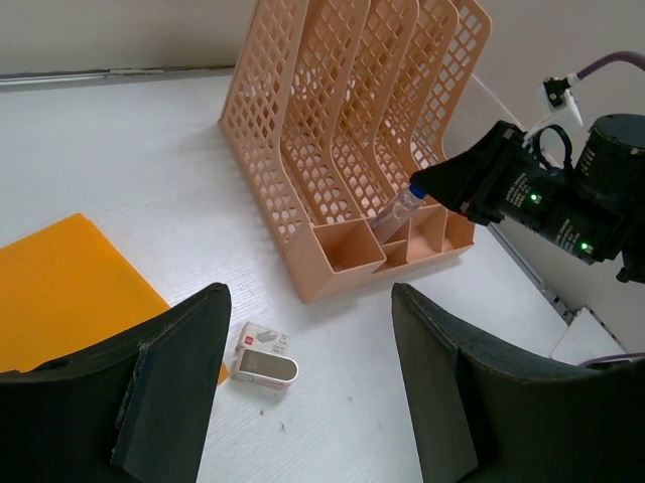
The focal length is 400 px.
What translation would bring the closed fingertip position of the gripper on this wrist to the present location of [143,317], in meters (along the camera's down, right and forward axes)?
(0.050, -0.165, 0.219)

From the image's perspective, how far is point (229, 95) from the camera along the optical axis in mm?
556

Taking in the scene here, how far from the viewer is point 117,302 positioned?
37.2cm

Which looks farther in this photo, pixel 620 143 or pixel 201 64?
pixel 201 64

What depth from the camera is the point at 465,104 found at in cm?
79.5

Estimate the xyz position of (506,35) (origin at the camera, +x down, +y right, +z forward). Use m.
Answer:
(-0.382, 0.327, 0.704)

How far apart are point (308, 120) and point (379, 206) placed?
0.161m

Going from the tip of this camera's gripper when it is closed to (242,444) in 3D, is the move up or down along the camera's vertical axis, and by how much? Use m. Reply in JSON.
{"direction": "down", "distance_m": 0.181}

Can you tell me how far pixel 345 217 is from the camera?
544 mm

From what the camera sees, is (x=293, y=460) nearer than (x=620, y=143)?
No

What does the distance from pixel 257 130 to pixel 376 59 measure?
19.5 centimetres

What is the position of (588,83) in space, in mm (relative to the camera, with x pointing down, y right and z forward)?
(-272, 435, 646)

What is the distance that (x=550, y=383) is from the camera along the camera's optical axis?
45mm

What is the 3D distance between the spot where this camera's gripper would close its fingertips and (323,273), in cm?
30.8

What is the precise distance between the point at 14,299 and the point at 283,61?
14.07 inches

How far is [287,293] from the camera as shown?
1.650ft

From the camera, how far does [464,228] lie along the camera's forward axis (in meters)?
0.638

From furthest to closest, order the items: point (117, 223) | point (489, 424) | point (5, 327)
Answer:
1. point (117, 223)
2. point (5, 327)
3. point (489, 424)

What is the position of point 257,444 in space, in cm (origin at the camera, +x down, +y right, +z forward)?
(20.0, -6.9, 39.7)

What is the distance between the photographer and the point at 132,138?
52.4 cm

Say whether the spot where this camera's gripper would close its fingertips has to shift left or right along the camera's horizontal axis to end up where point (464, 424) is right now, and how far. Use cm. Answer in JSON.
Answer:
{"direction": "right", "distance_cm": 3.2}

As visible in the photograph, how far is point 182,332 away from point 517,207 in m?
0.350

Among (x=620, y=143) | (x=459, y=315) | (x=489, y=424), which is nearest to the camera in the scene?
(x=489, y=424)

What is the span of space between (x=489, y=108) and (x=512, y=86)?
0.182 feet

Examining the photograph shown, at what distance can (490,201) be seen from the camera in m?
0.393

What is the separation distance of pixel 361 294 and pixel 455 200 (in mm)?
205

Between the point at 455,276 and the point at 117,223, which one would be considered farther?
the point at 455,276
